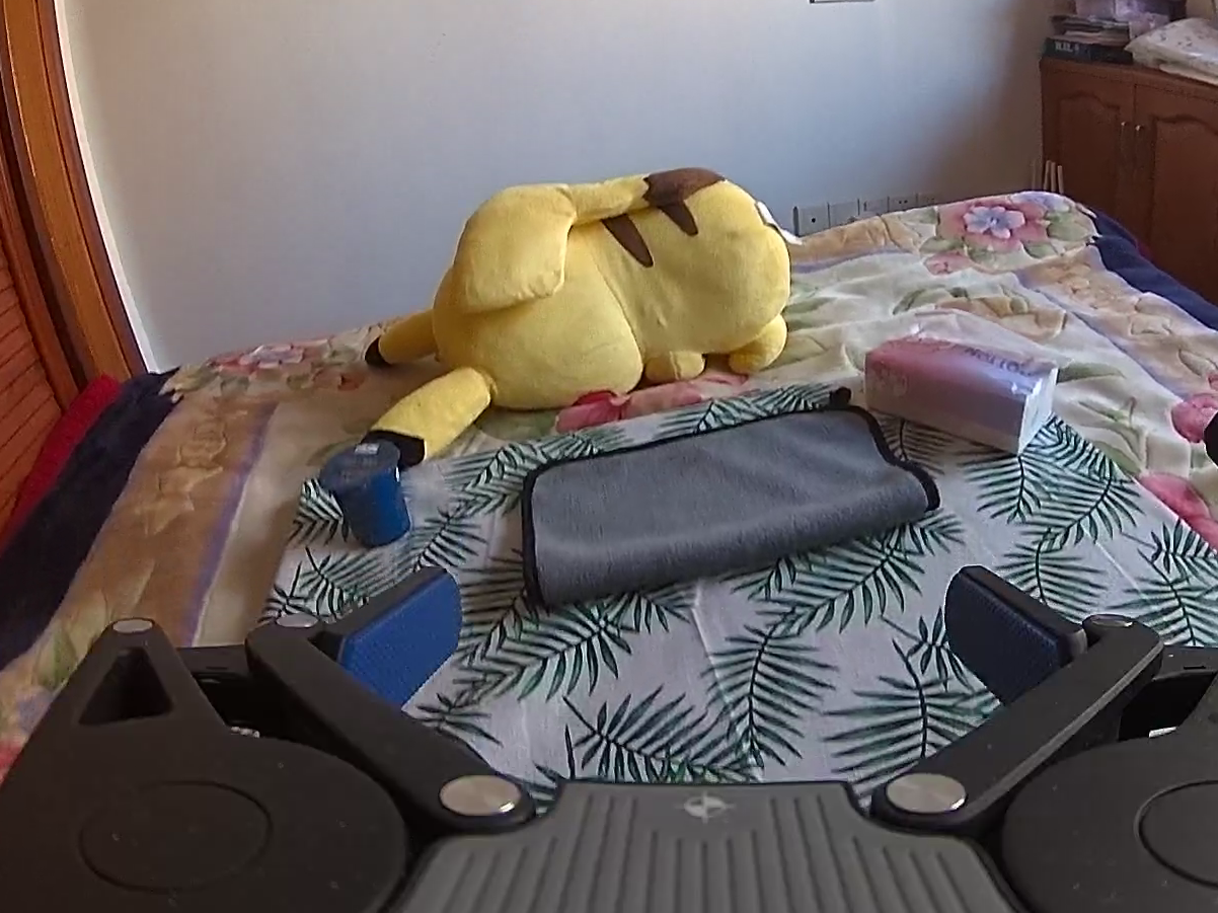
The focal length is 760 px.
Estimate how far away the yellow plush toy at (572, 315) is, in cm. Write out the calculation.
Actual size ≈ 22.2 cm
Edges: (537, 186), (593, 392)
Size in pixels = √((593 - 537)² + (392 - 186)²) = 213 px
Distance = focal length · actual size / size in pixels = 760 · 22.2 / 213 = 79.2 cm
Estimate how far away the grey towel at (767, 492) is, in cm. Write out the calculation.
Actual size ≈ 28.9 cm
Edges: (523, 545), (903, 463)
Size in pixels = √((903 - 523)² + (545 - 463)²) = 389 px
Distance = focal length · actual size / size in pixels = 760 · 28.9 / 389 = 56.5 cm
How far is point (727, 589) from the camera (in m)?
0.491
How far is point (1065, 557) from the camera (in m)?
0.475
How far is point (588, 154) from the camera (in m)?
1.692
